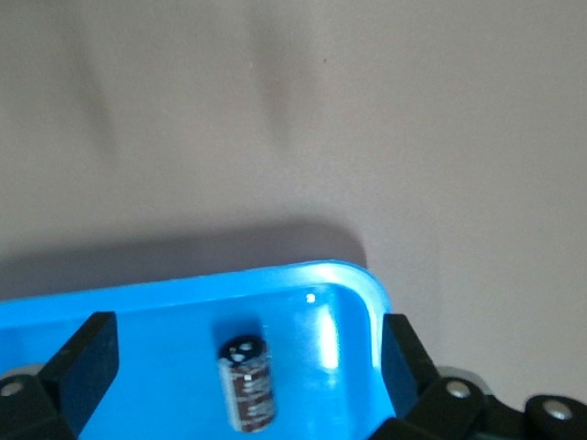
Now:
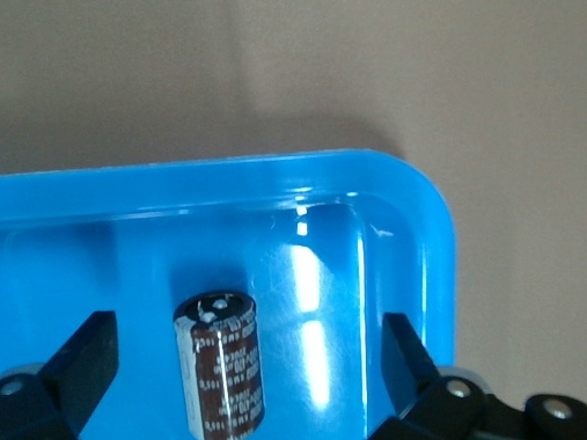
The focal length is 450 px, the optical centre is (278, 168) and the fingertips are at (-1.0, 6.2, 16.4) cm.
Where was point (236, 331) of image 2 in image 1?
[256, 367]
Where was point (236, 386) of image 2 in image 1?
[258, 399]
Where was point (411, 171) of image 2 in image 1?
[361, 271]
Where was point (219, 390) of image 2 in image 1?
[247, 402]
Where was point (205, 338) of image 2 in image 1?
[238, 373]
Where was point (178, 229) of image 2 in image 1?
[218, 305]
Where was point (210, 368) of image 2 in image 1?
[241, 389]
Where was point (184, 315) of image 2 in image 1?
[223, 357]
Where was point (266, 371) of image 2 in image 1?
[277, 388]
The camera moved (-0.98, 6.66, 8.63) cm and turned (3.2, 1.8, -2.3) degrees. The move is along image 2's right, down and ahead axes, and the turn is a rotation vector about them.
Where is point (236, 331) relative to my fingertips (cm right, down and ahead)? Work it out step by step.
Match in image 1: (256, 367)
Lens distortion: small
With the camera's turn undone = (256, 367) rotated by (-3.2, -1.8, 2.3) degrees = (232, 397)
Shift in y = 397 − 331 = 66 px
Pixels from centre = 397 − 168 = 229 px
Depth = (focal length × move down − pixels from centre × move ahead) / shift = (450 × 6.66 − 229 × 8.63) / 66 = (2997 − 1976.27) / 66 = 1020.73 / 66 = 15.5 cm
Right of the camera = (x − centre x) × depth / focal length = (236 − 278) × 15.5 / 450 = -1.4 cm
Down from the camera = (y − centre y) × depth / focal length = (331 − 168) × 15.5 / 450 = 5.6 cm
Offset = (right, down, depth) − fingertips = (-1.4, 5.6, 15.5) − (-1.0, 6.2, 16.4) = (-0.4, -0.6, -0.9) cm
Between the fingers? yes
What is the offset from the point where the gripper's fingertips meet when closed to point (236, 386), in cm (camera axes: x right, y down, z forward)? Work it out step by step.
Match in image 1: (258, 399)
Lens distortion: small
With the camera's turn undone = (258, 399) rotated by (-3.2, -1.8, 2.3) degrees = (233, 431)
Shift in y = 431 − 386 = 45 px
Pixels from centre = 431 − 168 = 263 px
Depth = (focal length × move down − pixels from centre × move ahead) / shift = (450 × 6.66 − 263 × 8.63) / 45 = (2997 − 2269.69) / 45 = 727.31 / 45 = 16.2 cm
Right of the camera = (x − centre x) × depth / focal length = (236 − 278) × 16.2 / 450 = -1.5 cm
Down from the camera = (y − centre y) × depth / focal length = (386 − 168) × 16.2 / 450 = 7.8 cm
Offset = (right, down, depth) − fingertips = (-1.5, 7.8, 16.2) − (-1.0, 6.2, 16.4) = (-0.5, 1.6, -0.2) cm
Between the fingers? maybe
